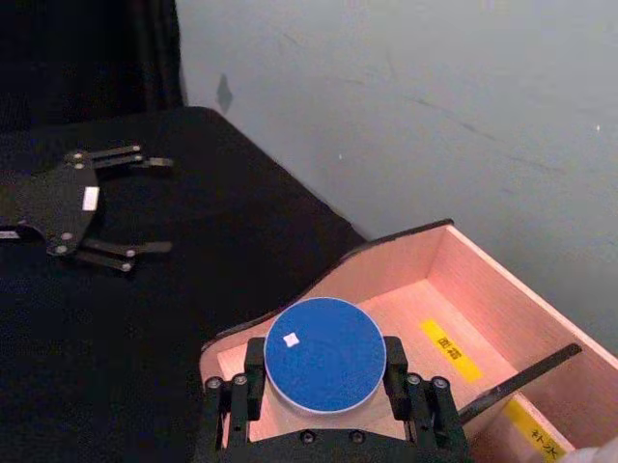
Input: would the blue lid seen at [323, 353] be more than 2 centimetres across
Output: Yep
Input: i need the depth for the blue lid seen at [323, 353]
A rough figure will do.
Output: The blue lid seen at [323, 353] appears at a camera distance of 15 centimetres.
